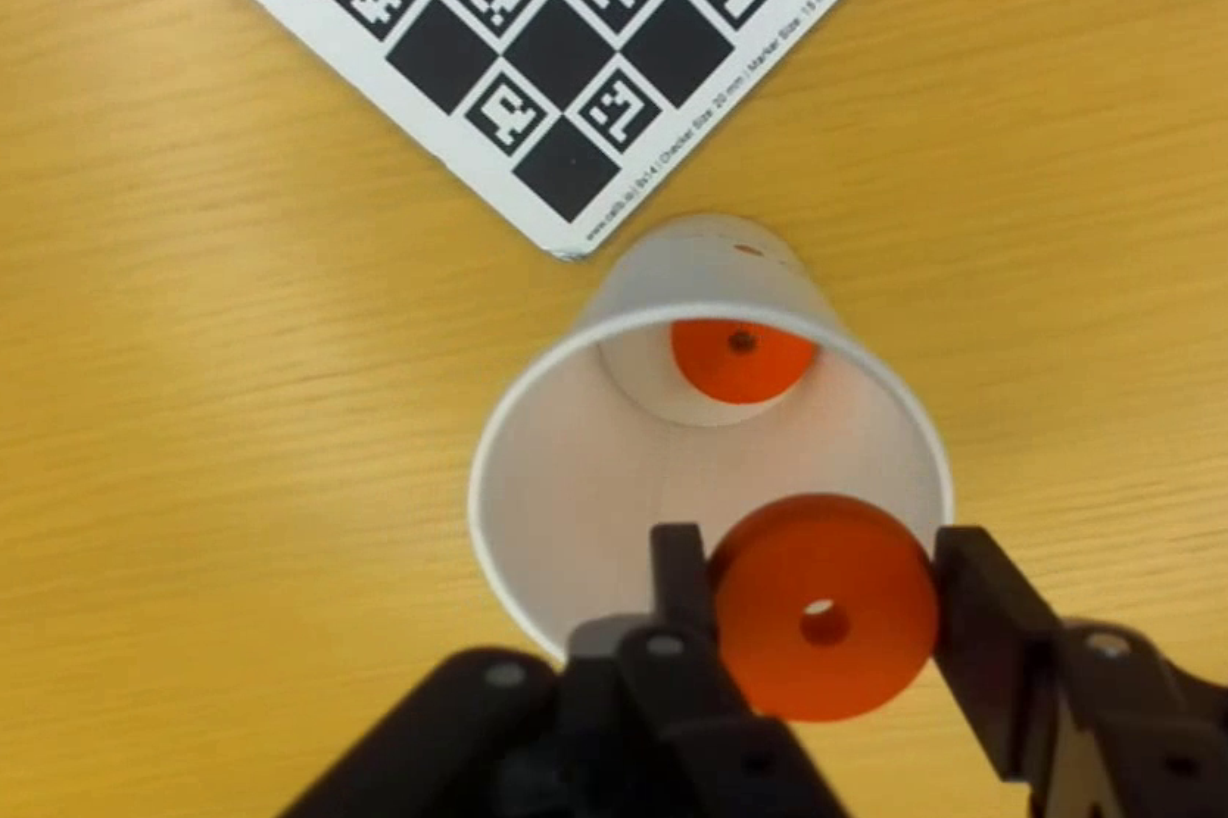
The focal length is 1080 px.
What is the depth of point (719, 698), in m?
0.115
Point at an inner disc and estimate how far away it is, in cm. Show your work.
Pixel: (741, 364)
Edges: (675, 362), (813, 362)
Size in pixels = 813 - 675 = 138 px
True size: about 3.6 cm
Distance = focal length * true size / size in pixels = 1080 * 3.6 / 138 = 28.2 cm
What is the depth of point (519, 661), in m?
0.120
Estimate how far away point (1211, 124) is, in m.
0.267
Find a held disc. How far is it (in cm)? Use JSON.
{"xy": [822, 618], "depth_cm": 16.9}
